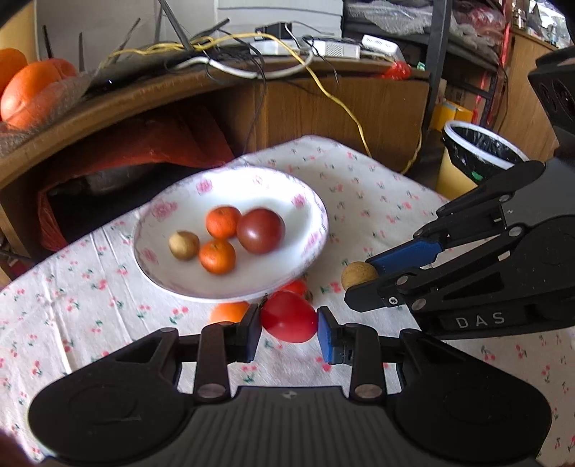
(1) What's the camera's distance to the lined bin at pixel x=478, y=151? (Unit: inches)
Solution: Approx. 17.5 inches
(2) Work out whether the red tomato at pixel x=289, y=316 or the spot at pixel x=142, y=217 is the more distant one.
Solution: The spot at pixel x=142, y=217
(3) What depth would a depth sensor at the camera report for the spot at pixel x=89, y=267? (Unit: inches)
Solution: Approx. 8.7 inches
